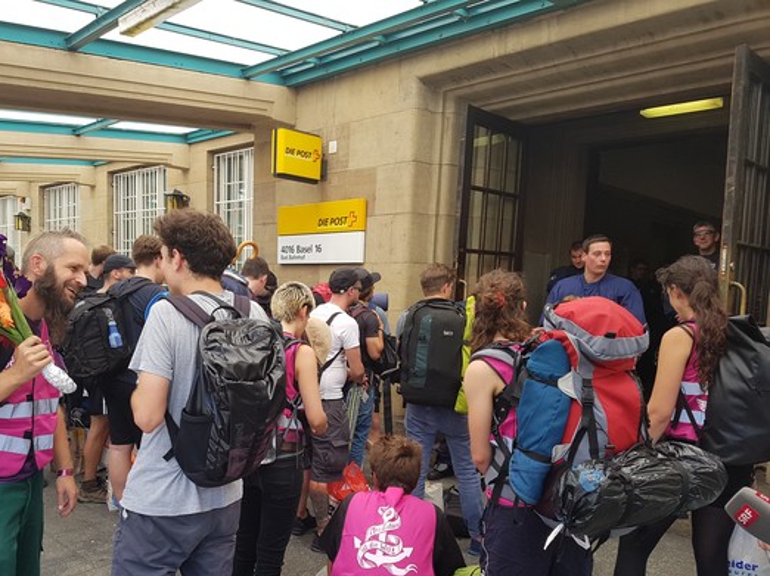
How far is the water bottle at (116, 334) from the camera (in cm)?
378.5
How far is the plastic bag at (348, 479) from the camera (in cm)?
372.9
